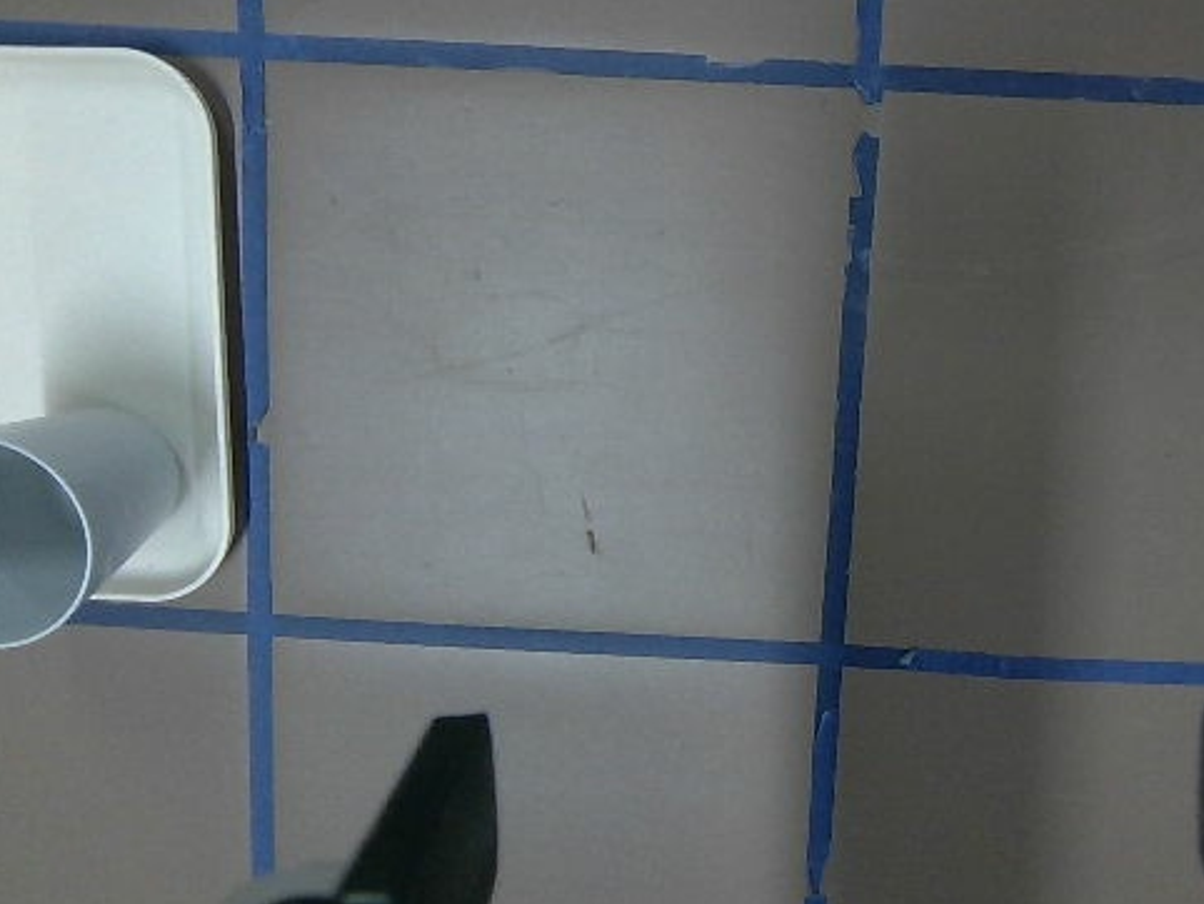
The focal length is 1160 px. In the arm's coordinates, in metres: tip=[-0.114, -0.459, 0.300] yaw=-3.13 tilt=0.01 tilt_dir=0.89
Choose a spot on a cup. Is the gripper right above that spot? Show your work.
Cup: at (41, 553)
Where the gripper would land: (792, 370)
Offset right in the image ≈ -0.292 m
Offset up in the image ≈ -0.061 m
Image right, in the arm's axes = (cos(yaw), sin(yaw)) = (cos(-3.13), sin(-3.13)) = (-1.000, -0.012)
Image up, in the arm's axes = (-sin(yaw), cos(yaw)) = (0.012, -1.000)
Move = offset right * image right + offset up * image up = -0.292 * (-1.000, -0.012) + (-0.061) * (0.012, -1.000) = (0.291, 0.065) m
Target = tip + move = (-0.114, -0.459) + (0.291, 0.065) = (0.177, -0.394) m
Distance to move = sqrt(0.291^2 + 0.065^2) = 0.298 m
Lined up (within 0.02 m)? 0.298 >= 0.02, so no
